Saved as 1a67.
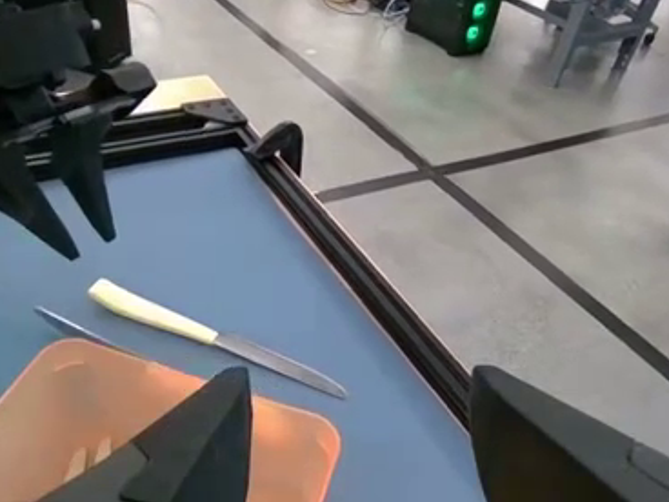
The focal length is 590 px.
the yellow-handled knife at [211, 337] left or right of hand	left
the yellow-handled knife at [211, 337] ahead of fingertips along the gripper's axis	323 mm
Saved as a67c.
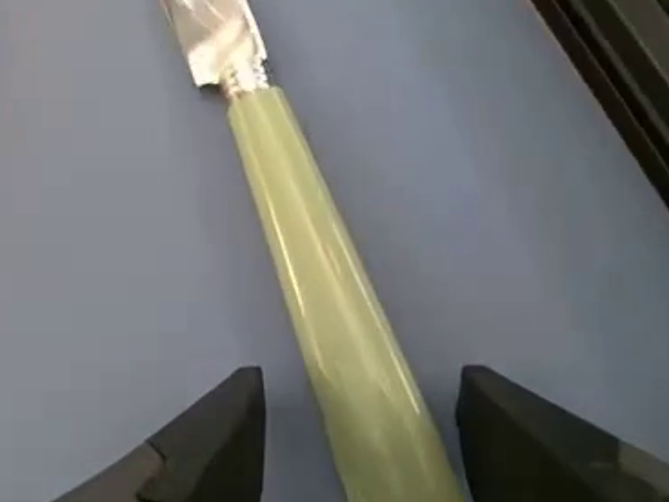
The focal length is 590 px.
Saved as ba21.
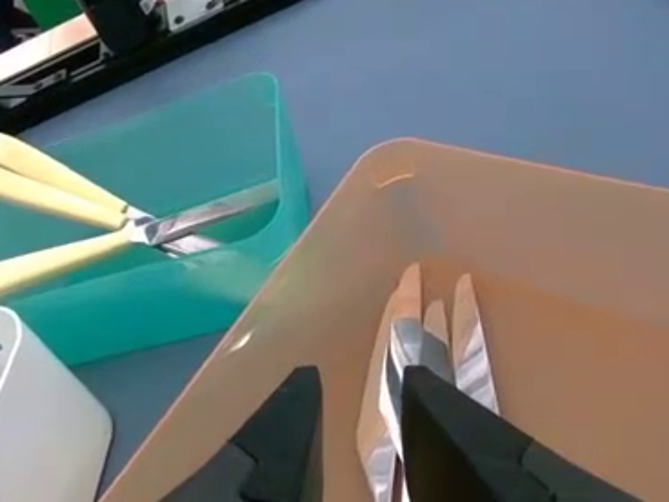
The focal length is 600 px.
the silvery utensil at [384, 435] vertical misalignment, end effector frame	down 79 mm
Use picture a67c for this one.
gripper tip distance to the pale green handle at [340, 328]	15 mm
